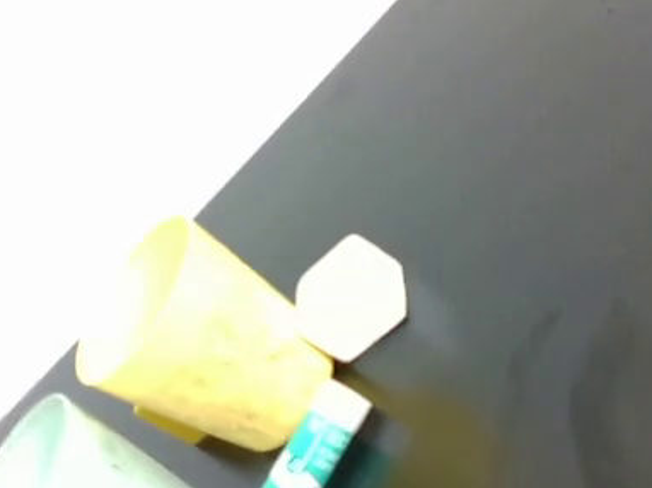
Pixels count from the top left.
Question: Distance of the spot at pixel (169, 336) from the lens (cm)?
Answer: About 35.6 centimeters from the camera.

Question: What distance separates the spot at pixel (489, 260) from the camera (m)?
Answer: Close to 0.369 meters.

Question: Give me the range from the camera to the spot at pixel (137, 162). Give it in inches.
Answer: 24.9 inches, roughly.

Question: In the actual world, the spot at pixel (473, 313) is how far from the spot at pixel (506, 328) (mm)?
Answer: Approximately 19 millimeters.

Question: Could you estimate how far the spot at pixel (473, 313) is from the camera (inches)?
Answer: Depth: 14.2 inches.

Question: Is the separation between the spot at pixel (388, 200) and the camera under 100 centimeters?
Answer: yes

